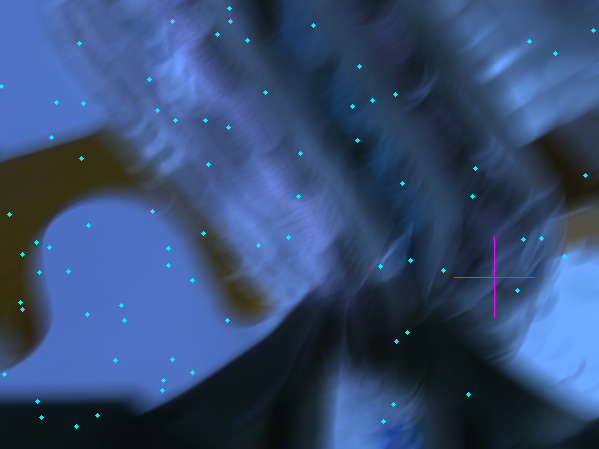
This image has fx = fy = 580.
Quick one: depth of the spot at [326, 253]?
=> 12.0 cm
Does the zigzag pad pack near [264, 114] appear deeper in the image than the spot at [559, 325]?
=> no
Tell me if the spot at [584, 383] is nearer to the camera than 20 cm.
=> no
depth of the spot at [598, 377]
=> 35.9 cm
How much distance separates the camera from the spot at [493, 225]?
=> 12.2 cm
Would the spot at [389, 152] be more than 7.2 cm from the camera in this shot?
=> yes
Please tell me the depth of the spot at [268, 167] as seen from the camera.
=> 11.9 cm
